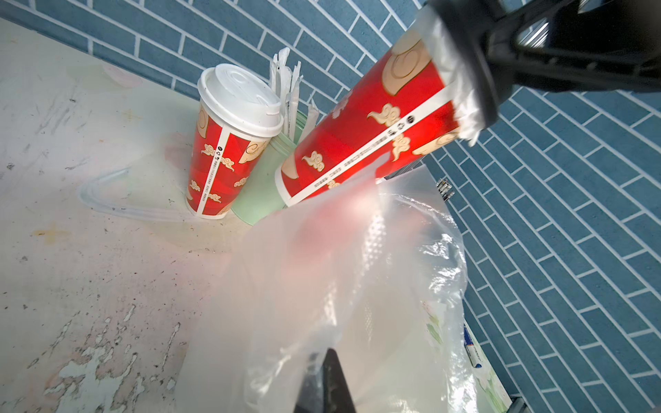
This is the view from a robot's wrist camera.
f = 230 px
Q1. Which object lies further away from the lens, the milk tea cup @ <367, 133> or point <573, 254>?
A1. Point <573, 254>

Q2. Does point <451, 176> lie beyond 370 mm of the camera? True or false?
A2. True

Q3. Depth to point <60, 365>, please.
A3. 187 mm

